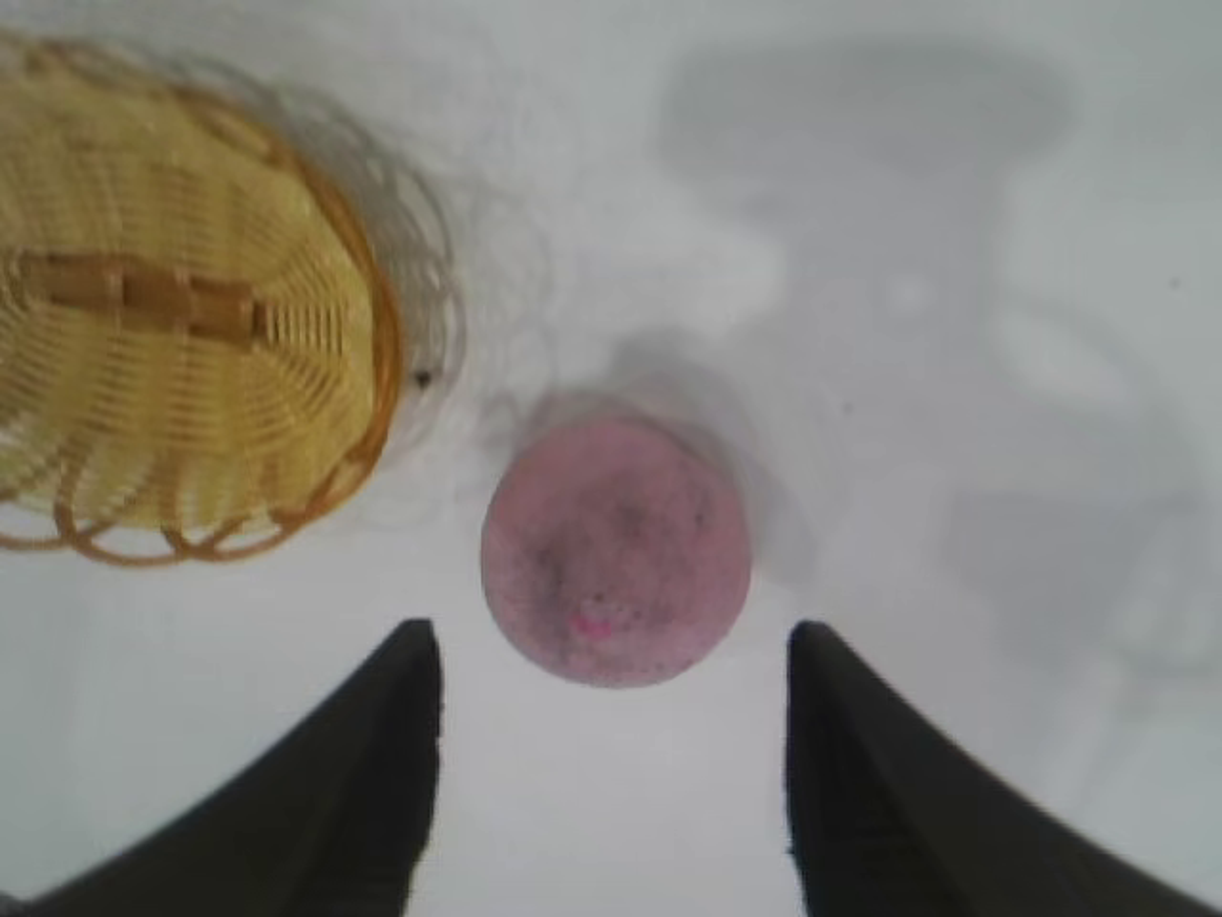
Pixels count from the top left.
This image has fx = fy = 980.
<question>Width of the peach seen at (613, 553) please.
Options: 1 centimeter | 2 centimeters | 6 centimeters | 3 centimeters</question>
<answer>6 centimeters</answer>
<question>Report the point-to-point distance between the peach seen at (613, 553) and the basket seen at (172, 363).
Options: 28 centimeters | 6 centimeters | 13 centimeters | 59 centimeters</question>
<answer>13 centimeters</answer>
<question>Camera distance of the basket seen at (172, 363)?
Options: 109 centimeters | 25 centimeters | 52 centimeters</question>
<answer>25 centimeters</answer>
